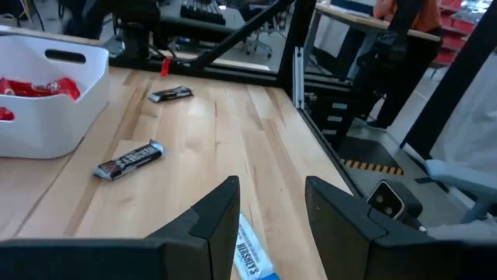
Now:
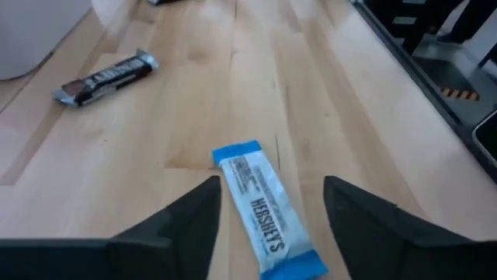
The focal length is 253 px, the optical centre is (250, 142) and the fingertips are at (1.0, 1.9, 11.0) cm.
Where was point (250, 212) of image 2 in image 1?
[237, 251]
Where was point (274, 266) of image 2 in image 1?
out of view
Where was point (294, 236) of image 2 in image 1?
[264, 265]
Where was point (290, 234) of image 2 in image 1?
[262, 263]
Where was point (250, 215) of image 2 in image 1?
[237, 253]
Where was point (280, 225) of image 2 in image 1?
[255, 258]
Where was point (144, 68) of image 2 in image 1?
[156, 154]
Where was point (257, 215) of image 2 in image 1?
[241, 253]
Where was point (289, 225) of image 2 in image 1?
[260, 259]
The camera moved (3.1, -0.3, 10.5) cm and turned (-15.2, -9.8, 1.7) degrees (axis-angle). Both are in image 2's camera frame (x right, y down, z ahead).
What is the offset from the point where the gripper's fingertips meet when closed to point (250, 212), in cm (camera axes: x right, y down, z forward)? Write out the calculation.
Match in image 1: (237, 251)
Lens distortion: small
With the camera's turn undone = (237, 251) rotated by (15.2, 9.8, -1.7) degrees = (282, 178)
Shift in y = 178 - 212 = -34 px
Pixels from centre = 178 - 142 = 36 px
Depth = (focal length * move down - pixels from centre * move ahead) / shift = (253 * (-0.3) - 36 * 10.5) / (-34) = (-75.9 - 378) / (-34) = -453.9 / (-34) = 13.3 cm
Right of the camera = (x - centre x) * depth / focal length = (250 - 250) * 13.3 / 253 = 0.0 cm
Down from the camera = (y - centre y) * depth / focal length = (212 - 142) * 13.3 / 253 = 3.7 cm
Offset = (right, down, depth) - fingertips = (0.0, 3.7, 13.3) - (1.0, 1.9, 11.0) = (-1.0, 1.8, 2.3) cm
Between the fingers? no
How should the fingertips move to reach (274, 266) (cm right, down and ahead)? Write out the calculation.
Match in image 1: out of view, so can't triangulate
Estimated depth ~ 12.5 cm
Right of the camera = (x - centre x) * depth / focal length = (274 - 250) * 12.5 / 253 = 1.2 cm
Down from the camera = (y - centre y) * depth / focal length = (266 - 142) * 12.5 / 253 = 6.1 cm
Offset = (right, down, depth) - fingertips = (1.2, 6.1, 12.5) - (1.0, 1.9, 11.0) = (0.2, 4.2, 1.5) cm
Between the fingers? no
